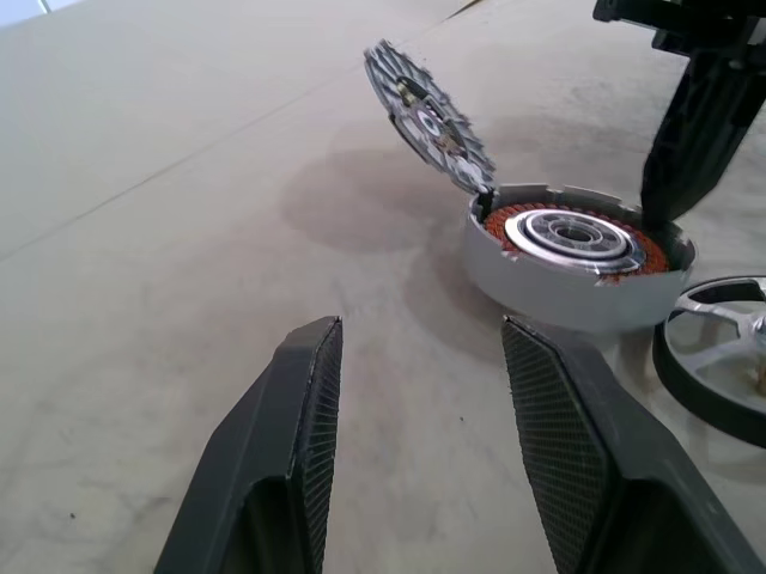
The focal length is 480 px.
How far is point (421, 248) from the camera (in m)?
0.25
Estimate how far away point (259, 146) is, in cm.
32.0
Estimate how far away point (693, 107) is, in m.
0.19
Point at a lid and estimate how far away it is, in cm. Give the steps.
Pixel: (424, 116)
Edges: (368, 49), (488, 191)
Size in pixels = sqrt((488 - 368)^2 + (191 - 49)^2) = 186 px
Actual size ≈ 8.8 cm
Depth = focal length * actual size / size in pixels = 480 * 8.8 / 186 = 22.7 cm
